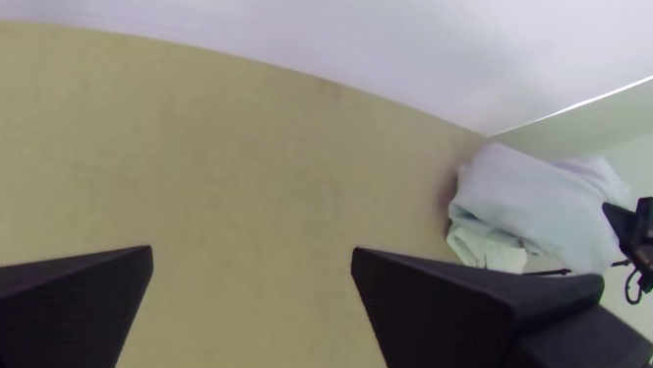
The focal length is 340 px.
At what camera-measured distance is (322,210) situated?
38.6 cm

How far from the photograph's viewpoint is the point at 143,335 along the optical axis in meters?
0.240

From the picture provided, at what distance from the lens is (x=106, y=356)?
0.214 feet

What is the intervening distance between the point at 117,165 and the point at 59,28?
0.159 metres

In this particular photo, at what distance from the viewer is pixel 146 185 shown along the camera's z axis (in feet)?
0.876

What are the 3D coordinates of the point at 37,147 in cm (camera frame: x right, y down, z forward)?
(-23.8, -3.0, 20.7)

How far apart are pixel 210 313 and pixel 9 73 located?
0.297m

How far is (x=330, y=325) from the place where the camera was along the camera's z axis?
367mm

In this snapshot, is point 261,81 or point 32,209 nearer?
point 32,209

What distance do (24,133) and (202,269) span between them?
205 millimetres

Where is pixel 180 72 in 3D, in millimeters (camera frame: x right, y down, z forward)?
(-144, -114, 306)

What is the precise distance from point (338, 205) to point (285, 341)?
0.550 ft

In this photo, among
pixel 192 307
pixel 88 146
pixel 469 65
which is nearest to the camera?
pixel 88 146

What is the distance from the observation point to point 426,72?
2.152 ft

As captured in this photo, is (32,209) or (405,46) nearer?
(32,209)

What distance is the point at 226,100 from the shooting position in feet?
1.096

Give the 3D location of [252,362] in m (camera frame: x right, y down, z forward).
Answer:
(-0.065, 0.179, 0.299)

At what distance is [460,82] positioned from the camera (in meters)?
0.708

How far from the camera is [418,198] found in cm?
50.9

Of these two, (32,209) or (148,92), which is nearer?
(32,209)

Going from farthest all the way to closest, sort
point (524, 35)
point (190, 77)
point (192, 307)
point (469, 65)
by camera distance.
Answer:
point (469, 65) → point (524, 35) → point (190, 77) → point (192, 307)

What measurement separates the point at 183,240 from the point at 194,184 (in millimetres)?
54

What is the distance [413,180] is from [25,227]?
49.0cm
